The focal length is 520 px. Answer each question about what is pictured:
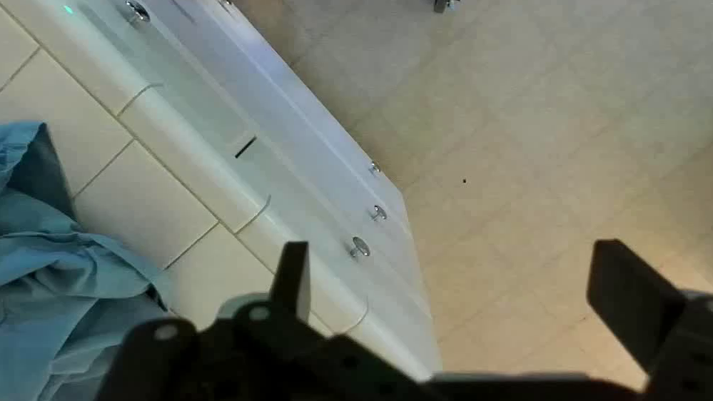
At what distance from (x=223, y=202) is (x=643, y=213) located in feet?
4.44

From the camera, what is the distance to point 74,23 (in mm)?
466

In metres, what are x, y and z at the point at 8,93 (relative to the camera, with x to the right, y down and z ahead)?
(-0.320, -0.098, 0.479)

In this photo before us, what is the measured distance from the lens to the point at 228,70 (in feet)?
2.54

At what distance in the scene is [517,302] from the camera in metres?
1.58

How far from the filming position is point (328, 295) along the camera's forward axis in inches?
21.34

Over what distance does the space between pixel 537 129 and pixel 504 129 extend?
88mm

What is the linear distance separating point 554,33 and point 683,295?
1361 mm

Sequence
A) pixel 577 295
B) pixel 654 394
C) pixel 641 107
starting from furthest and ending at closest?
pixel 577 295 → pixel 641 107 → pixel 654 394

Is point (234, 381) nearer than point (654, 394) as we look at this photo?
No

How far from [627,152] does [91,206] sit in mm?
1360

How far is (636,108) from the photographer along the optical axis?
4.562 ft

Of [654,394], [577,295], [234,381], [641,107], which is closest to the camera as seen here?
[654,394]

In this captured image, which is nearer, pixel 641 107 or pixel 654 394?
pixel 654 394

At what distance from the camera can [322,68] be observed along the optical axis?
1371 mm

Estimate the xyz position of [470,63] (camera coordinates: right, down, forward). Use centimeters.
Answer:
(29.7, -35.8, 136.2)

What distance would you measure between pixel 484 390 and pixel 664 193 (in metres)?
1.61

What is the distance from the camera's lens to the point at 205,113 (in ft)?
1.85

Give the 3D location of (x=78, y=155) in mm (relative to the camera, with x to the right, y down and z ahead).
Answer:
(-265, -43, 497)

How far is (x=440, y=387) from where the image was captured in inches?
3.78

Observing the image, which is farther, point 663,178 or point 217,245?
point 663,178

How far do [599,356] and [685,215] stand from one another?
0.50 metres

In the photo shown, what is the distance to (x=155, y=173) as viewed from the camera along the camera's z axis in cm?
50.2
